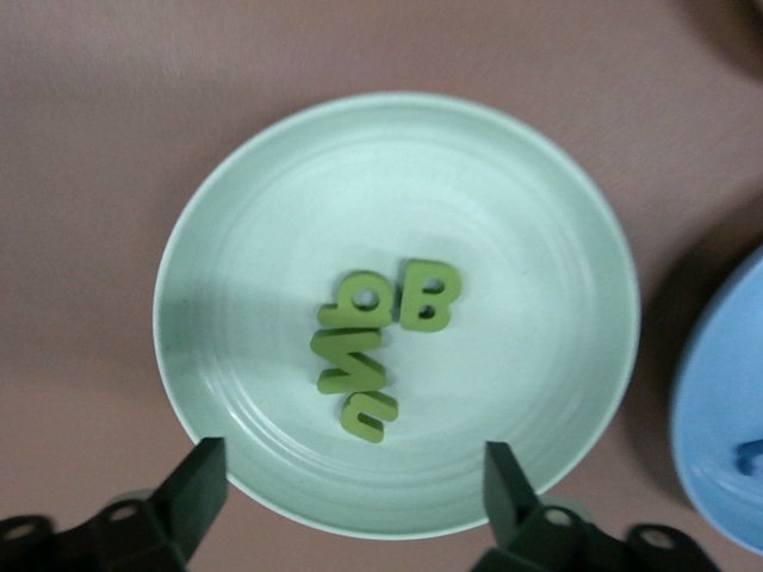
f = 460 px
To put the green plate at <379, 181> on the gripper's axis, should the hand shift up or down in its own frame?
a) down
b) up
b

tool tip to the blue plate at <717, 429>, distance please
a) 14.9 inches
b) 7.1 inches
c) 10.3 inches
b

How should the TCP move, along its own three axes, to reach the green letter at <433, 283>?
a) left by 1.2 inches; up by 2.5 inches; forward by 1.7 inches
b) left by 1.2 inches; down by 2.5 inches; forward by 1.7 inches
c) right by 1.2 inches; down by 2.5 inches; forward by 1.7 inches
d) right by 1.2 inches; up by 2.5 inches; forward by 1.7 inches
d

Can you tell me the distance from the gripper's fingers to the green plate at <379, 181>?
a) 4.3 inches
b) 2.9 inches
a

